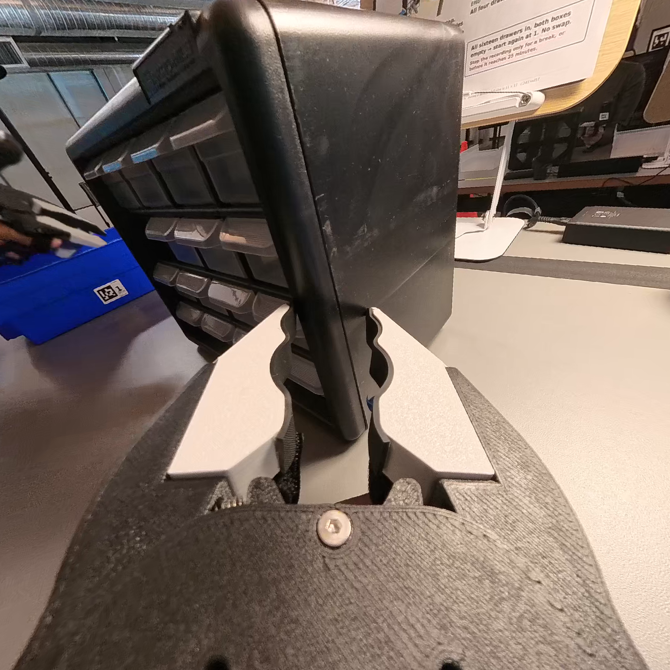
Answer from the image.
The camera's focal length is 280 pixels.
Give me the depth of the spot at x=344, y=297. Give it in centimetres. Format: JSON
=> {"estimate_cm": 13.7}
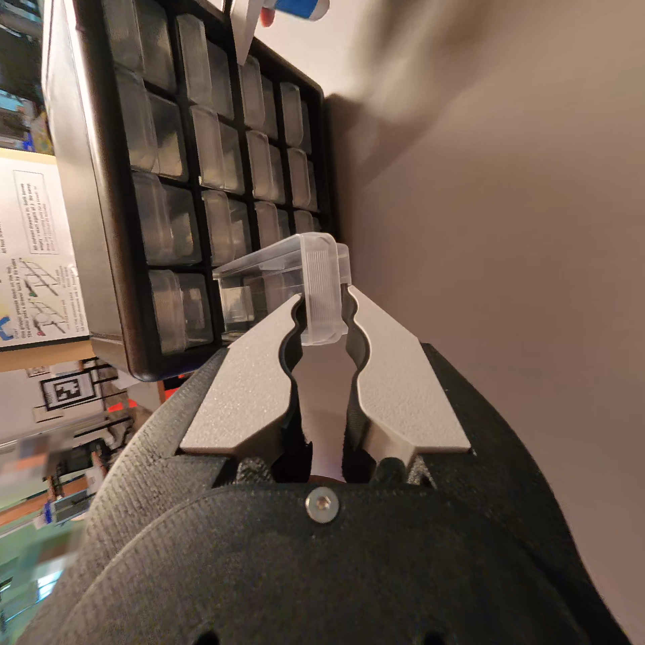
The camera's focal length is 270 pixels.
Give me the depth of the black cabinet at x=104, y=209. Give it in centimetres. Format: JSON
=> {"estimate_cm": 15.5}
